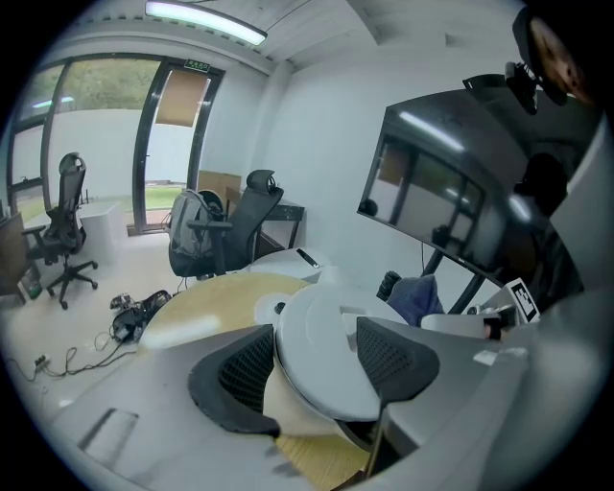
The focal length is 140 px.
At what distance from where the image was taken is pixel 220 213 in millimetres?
798

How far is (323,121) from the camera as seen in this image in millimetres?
1136

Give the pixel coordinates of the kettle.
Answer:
(322, 355)

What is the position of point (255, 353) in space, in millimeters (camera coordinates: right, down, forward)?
(-30, 59, 67)

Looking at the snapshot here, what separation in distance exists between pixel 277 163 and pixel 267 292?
1707mm

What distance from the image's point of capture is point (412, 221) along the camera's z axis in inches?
21.40

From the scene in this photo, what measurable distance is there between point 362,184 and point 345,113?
2.284ft

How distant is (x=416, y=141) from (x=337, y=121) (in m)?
0.884

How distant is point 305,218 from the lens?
4.704ft

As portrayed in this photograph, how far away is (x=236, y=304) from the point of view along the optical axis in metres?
0.357

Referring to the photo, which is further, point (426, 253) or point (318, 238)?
point (318, 238)

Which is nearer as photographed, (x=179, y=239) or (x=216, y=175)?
(x=179, y=239)

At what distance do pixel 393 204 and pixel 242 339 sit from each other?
758 millimetres

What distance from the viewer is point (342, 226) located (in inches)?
46.03

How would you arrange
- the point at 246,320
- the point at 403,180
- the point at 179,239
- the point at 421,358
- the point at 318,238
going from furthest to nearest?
the point at 318,238 > the point at 179,239 > the point at 403,180 > the point at 246,320 > the point at 421,358

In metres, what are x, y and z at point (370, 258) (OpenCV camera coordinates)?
(0.451, 0.091, 1.030)

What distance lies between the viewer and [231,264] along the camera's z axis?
0.951 m

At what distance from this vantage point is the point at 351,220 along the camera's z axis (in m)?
1.102
